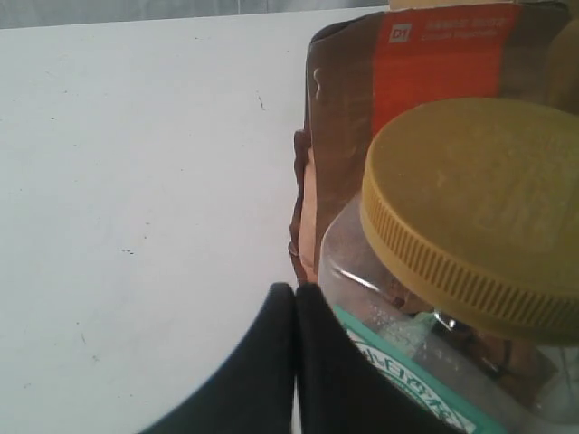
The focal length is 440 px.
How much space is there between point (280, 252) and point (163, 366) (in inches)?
4.09

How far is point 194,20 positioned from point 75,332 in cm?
51.7

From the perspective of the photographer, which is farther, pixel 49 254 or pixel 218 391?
pixel 49 254

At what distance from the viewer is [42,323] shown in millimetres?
262

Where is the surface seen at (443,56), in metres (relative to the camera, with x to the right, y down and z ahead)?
(0.068, -0.062, 0.197)

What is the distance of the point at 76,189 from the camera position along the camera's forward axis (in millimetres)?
357

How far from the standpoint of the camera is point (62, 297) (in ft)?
0.91

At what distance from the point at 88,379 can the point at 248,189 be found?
0.576ft

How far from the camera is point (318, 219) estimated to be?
0.746 feet

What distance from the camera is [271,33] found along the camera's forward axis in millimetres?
616

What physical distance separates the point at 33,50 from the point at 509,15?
57.1 cm

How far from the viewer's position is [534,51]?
0.20 m

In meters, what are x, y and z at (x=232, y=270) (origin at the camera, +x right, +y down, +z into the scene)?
(-0.037, 0.049, 0.295)

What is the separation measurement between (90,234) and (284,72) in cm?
29.9

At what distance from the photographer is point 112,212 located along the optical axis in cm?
33.6

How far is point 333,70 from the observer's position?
0.19 metres

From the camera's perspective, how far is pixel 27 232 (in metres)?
0.32

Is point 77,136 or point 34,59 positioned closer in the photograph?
point 77,136

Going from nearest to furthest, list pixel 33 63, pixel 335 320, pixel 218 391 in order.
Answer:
1. pixel 218 391
2. pixel 335 320
3. pixel 33 63

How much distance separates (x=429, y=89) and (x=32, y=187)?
313 mm

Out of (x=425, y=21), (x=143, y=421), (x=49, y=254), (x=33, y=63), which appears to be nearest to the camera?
(x=425, y=21)

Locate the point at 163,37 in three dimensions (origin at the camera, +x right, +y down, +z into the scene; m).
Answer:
(-0.168, -0.214, 0.601)

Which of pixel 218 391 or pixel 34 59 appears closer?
pixel 218 391
